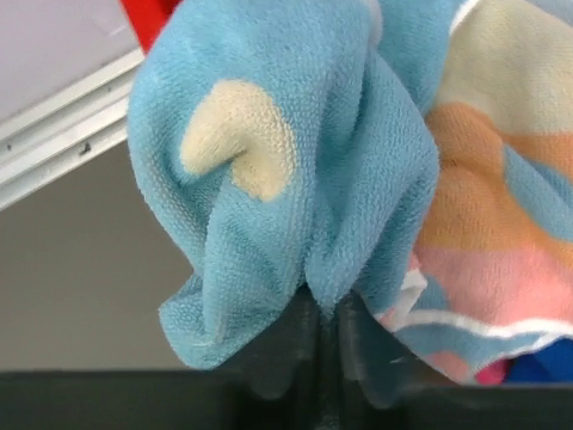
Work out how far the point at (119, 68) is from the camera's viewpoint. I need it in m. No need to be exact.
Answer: 0.28 meters
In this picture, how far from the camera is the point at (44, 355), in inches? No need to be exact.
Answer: 10 inches
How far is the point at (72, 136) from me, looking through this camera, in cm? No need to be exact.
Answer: 27 centimeters
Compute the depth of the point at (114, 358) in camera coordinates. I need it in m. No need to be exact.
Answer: 0.25 meters
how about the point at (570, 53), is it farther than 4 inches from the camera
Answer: yes
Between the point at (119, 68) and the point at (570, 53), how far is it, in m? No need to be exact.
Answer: 0.23 meters
